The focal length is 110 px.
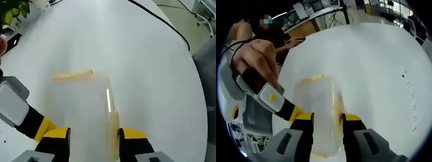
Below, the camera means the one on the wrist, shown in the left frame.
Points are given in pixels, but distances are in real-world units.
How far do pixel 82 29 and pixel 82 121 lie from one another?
0.25 m

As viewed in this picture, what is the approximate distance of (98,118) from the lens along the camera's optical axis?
190 mm

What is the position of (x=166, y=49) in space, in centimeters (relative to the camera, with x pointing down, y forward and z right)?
(-7.5, 22.5, 14.6)

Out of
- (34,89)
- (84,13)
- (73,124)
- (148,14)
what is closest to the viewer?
(73,124)

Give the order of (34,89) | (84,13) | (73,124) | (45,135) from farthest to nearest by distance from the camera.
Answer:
(84,13) → (34,89) → (73,124) → (45,135)

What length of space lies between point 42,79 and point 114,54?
0.19m

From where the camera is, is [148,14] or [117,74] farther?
[148,14]

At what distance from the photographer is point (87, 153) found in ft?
0.55

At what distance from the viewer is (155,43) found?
23.4 cm

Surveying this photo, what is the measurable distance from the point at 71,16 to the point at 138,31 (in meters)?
0.24

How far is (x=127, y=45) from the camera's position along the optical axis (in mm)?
240

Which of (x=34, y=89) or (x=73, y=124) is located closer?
(x=73, y=124)

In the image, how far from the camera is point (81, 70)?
0.756 ft

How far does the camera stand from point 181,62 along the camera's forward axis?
20.9 cm

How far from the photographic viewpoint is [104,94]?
20.6 centimetres

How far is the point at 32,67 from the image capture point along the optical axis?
25.7 centimetres

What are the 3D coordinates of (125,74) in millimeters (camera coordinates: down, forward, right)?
(-14, 215, 37)

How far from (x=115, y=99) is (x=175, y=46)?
20.6 cm

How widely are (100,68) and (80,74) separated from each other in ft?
0.15

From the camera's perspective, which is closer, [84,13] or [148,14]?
[148,14]

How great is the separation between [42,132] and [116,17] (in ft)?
1.09

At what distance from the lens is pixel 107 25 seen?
10.75 inches

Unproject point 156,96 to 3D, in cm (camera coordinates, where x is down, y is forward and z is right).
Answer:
(3.0, 19.2, 9.6)
